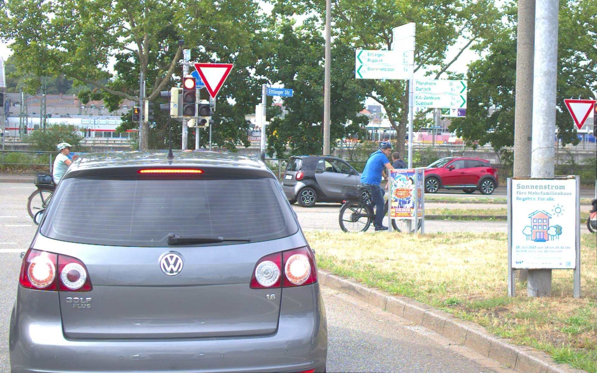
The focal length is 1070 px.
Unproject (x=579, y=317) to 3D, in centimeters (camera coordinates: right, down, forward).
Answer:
(243, 115, 915)

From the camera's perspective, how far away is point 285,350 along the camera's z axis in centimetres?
543

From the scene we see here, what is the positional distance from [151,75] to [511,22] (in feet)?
50.6

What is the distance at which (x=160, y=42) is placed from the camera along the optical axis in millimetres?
45994

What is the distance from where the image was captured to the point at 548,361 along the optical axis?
7248mm

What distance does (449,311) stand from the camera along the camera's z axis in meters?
9.71

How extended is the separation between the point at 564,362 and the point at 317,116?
131 ft

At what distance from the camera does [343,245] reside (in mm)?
16418

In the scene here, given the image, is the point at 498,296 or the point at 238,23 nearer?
the point at 498,296

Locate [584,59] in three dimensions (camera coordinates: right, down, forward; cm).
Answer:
(1376, -584, 5089)

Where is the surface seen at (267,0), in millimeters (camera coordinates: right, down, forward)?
(-1195, -7384, 43417)

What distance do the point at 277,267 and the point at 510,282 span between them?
6753mm

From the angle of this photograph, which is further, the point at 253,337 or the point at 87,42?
the point at 87,42

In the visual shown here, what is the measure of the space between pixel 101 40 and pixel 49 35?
7.05ft

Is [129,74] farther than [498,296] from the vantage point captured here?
Yes

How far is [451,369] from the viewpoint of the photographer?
7.73 metres

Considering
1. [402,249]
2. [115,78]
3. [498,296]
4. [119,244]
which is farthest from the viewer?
[115,78]

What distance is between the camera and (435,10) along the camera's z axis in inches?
1726

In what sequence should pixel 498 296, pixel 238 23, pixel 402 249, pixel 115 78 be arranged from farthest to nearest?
1. pixel 115 78
2. pixel 238 23
3. pixel 402 249
4. pixel 498 296

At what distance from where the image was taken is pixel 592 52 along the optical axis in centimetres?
5197

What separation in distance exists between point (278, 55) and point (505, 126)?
1172 cm

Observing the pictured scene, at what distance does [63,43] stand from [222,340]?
38.8 metres

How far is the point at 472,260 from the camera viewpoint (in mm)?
14592
